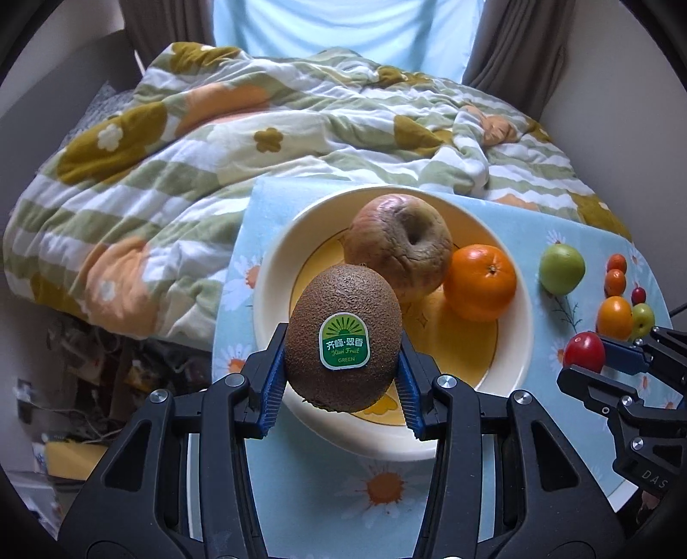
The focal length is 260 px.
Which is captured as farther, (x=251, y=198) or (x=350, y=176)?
(x=350, y=176)

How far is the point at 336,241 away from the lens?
210 mm

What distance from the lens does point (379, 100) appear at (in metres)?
0.744

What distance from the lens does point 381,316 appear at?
0.325 feet

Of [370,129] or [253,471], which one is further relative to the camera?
[370,129]

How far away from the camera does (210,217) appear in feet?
1.369

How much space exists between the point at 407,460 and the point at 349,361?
0.083m

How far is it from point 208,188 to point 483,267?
516 millimetres

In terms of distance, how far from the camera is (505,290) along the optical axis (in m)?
0.154

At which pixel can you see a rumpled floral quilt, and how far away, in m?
(180,171), 0.458 m

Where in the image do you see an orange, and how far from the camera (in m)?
(480, 282), 0.155 m

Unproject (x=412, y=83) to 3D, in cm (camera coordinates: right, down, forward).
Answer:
(26.4, -67.3, 79.9)

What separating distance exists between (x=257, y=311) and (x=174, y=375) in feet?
2.096

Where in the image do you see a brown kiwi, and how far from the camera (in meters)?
(343, 339), 0.091 meters

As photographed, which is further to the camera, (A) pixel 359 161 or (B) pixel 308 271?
(A) pixel 359 161

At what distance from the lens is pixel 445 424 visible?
6.2cm

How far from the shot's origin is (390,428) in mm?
140

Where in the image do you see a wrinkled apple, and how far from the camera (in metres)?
[399, 242], 0.144 metres

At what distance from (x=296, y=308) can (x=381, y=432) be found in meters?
0.097

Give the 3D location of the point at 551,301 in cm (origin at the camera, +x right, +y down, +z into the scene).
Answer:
(21.6, 3.9, 20.7)

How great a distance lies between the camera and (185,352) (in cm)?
58.3
